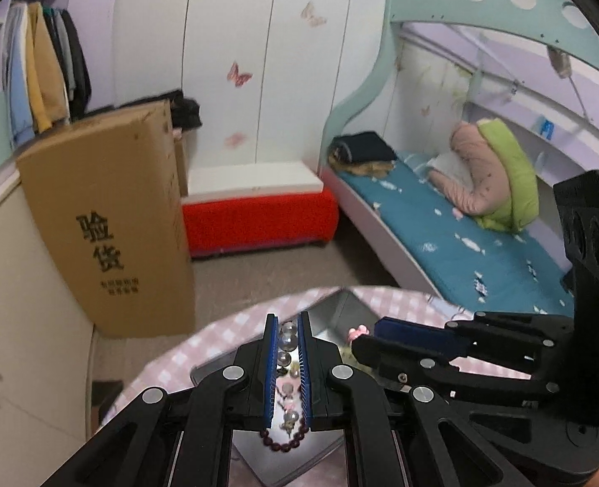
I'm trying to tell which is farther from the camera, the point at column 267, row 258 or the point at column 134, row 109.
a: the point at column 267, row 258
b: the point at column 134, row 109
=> a
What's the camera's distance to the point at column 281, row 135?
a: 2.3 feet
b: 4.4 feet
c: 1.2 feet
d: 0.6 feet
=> b
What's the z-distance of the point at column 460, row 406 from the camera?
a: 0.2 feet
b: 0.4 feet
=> a
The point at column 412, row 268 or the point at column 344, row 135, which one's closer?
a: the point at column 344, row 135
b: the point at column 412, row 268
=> b
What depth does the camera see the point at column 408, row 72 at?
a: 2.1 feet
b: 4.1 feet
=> b
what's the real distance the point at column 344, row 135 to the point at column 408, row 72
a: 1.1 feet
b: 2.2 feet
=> b
